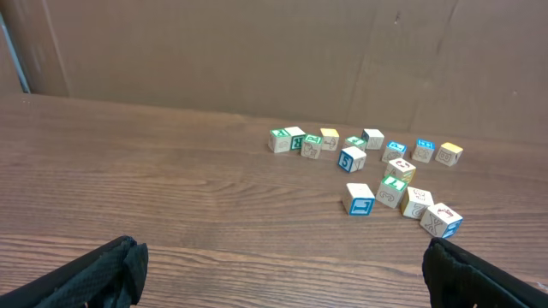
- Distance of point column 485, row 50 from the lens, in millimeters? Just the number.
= 545
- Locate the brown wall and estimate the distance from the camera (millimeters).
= column 258, row 51, 569 millimeters
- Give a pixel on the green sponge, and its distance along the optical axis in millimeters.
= not in this picture
